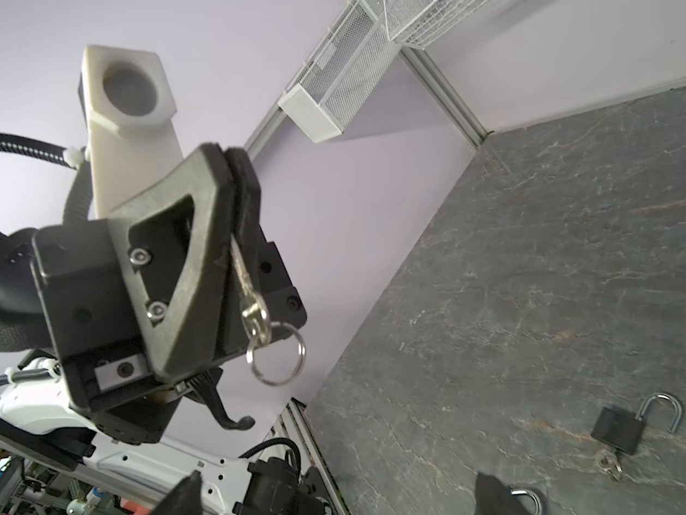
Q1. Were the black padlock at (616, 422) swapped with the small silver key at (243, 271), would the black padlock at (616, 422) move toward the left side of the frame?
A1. Yes.

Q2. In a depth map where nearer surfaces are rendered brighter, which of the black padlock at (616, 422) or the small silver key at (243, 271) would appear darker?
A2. The black padlock.

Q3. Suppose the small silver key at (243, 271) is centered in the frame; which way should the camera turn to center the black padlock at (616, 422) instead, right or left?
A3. Right.

